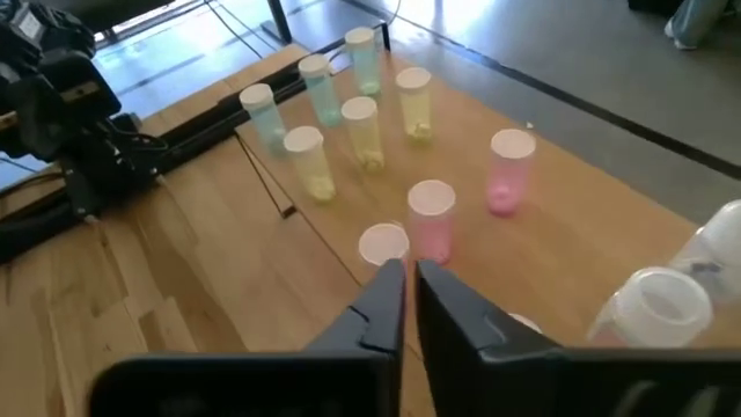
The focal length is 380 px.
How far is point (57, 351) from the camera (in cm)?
41.9
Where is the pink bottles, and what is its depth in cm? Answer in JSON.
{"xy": [432, 218], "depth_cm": 21.1}
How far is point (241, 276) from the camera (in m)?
0.449
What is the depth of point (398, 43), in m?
2.448
